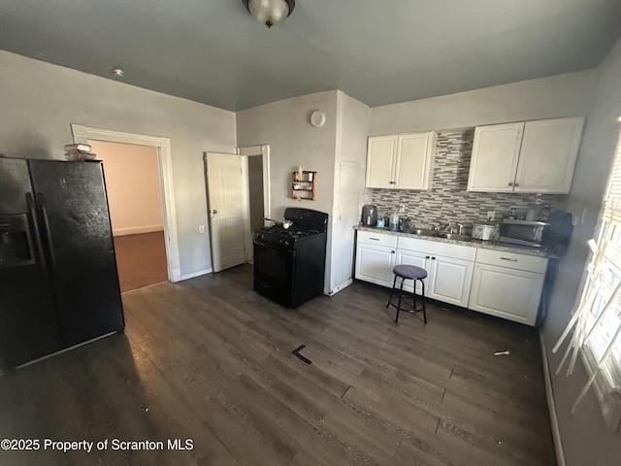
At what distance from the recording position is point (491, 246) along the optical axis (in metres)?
2.72

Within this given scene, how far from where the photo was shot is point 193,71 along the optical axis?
2658 mm

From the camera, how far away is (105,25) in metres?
1.88

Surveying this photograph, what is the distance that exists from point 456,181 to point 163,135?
4007 mm

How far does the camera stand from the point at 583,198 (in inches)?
82.1

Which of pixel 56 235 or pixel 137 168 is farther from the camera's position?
pixel 137 168

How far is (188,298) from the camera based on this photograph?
3312 millimetres

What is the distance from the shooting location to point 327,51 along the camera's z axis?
2.17 meters

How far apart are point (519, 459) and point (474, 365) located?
0.79m

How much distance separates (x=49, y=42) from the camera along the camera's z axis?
83.9 inches

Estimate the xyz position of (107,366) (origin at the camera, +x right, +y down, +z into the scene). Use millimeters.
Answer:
(-1699, 1115, 2102)

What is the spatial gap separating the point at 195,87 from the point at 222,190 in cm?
151

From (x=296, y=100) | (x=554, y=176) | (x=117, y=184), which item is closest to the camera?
(x=554, y=176)

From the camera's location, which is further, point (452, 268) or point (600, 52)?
point (452, 268)

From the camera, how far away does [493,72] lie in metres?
2.47

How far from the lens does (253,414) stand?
1.71 meters

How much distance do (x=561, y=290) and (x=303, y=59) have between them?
3082 mm

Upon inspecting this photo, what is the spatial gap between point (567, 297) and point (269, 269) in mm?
2859

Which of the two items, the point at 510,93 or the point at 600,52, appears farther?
the point at 510,93

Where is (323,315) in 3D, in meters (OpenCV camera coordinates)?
(0.16, 0.97, 2.98)

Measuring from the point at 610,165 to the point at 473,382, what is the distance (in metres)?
1.80

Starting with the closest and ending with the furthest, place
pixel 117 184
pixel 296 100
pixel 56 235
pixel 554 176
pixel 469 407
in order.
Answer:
pixel 469 407 < pixel 56 235 < pixel 554 176 < pixel 296 100 < pixel 117 184

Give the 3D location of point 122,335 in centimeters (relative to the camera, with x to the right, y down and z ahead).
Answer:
(-188, 103, 252)
